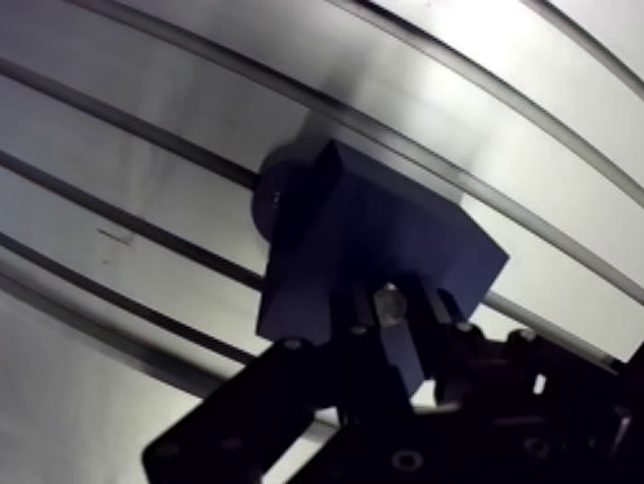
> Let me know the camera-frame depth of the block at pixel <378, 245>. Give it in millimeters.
183
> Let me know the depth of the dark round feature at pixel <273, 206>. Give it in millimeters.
236
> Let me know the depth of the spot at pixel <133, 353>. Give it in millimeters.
282
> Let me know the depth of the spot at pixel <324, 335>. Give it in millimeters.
194
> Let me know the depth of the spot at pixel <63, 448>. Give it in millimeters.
304
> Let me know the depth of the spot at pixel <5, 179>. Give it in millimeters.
238
